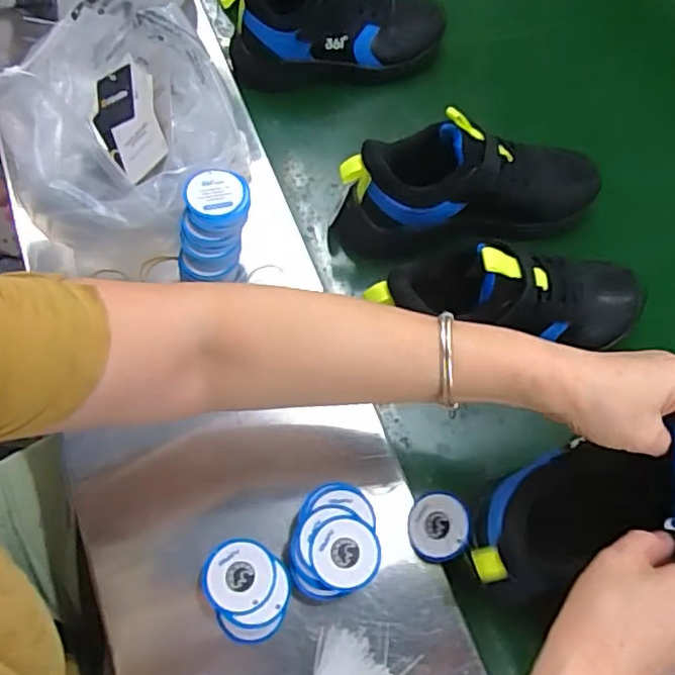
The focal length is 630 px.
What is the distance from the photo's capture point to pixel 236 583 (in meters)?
0.428

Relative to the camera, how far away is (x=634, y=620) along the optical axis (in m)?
0.330

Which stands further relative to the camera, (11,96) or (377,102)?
(377,102)

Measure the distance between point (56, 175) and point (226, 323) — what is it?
0.244 m

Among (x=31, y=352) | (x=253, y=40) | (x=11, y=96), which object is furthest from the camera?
(x=253, y=40)

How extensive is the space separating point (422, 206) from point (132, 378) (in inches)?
12.12

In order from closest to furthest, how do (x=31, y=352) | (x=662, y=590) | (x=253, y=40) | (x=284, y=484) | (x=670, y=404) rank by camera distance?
(x=31, y=352) < (x=662, y=590) < (x=670, y=404) < (x=284, y=484) < (x=253, y=40)

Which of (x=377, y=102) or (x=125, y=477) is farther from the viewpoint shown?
(x=377, y=102)

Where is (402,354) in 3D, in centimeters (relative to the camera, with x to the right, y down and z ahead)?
(3.9, 1.0, 37.1)

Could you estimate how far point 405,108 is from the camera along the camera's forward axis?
0.685 m

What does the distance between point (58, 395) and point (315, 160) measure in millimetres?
418

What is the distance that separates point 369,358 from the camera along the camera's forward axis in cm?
37.0

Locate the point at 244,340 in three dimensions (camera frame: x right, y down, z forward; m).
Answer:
(-0.054, 0.001, 0.359)

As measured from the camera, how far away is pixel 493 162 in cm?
53.3

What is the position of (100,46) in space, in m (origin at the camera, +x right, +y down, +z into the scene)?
(-0.214, -0.263, 0.566)

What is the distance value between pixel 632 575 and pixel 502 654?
0.169m

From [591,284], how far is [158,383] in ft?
1.302

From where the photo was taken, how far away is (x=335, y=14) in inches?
24.81

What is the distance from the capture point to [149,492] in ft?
1.962

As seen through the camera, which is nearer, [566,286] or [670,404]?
[670,404]

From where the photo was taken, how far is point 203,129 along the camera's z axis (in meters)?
0.528

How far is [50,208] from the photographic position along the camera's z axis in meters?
0.514

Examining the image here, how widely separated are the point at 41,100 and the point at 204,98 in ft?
0.418
